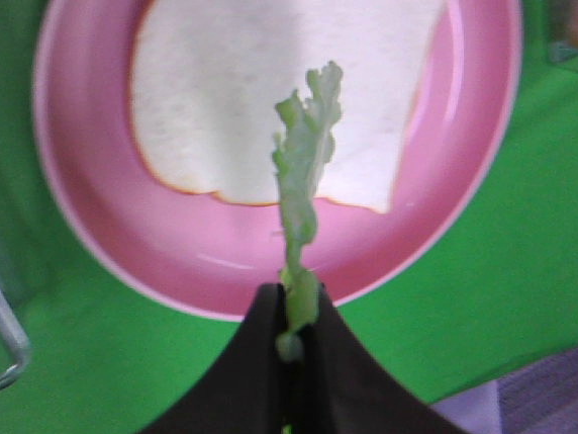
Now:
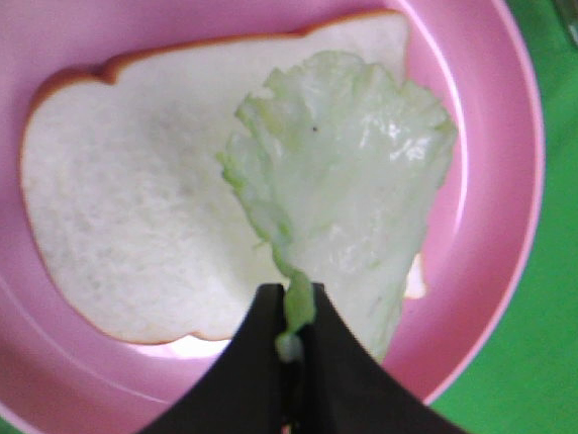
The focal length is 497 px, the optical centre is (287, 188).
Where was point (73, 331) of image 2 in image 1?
[125, 171]
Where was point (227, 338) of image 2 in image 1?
[243, 204]
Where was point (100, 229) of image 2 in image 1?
[176, 90]
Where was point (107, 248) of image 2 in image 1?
[178, 107]
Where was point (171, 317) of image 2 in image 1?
[208, 174]
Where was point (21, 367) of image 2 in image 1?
[87, 183]
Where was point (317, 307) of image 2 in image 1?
on the gripper
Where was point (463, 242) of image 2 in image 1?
[426, 183]
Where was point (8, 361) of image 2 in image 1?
[80, 175]
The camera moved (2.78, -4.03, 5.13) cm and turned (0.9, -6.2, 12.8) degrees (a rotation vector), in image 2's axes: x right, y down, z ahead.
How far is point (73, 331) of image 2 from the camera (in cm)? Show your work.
In image 1: (125, 171)
Lens distortion: small
Without the rotation = (125, 171) rotated by (-0.9, 6.2, -12.8) degrees = (183, 209)
Disparity in y = 209 - 331 = -122 px
Pixels from centre = 209 - 188 = 21 px
Depth = (focal length × move down - pixels from centre × move ahead) / disparity = (497 × (-4.03) - 21 × 5.13) / (-122) = (-2002.91 - 107.73) / (-122) = -2110.64 / (-122) = 17.3 cm
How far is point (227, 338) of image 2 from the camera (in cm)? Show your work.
In image 1: (243, 204)
Lens distortion: small
Without the rotation = (243, 204) rotated by (-0.9, 6.2, -12.8) degrees = (302, 215)
Disparity in y = 215 - 338 = -123 px
Pixels from centre = 215 - 188 = 27 px
Depth = (focal length × move down - pixels from centre × move ahead) / disparity = (497 × (-4.03) - 27 × 5.13) / (-123) = (-2002.91 - 138.51) / (-123) = -2141.42 / (-123) = 17.4 cm
